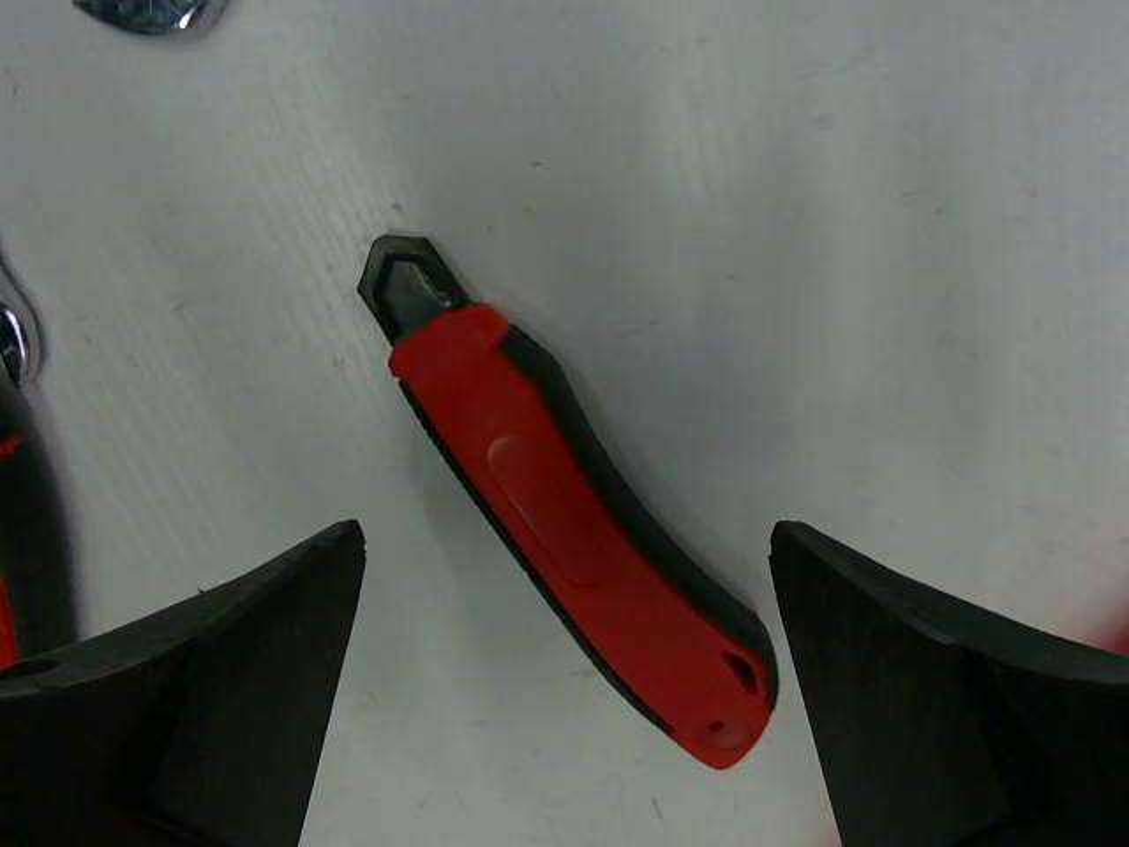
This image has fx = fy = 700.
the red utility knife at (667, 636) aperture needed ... 0.031 meters.
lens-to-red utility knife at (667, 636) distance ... 0.167 meters.
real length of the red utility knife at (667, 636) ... 0.153 meters.
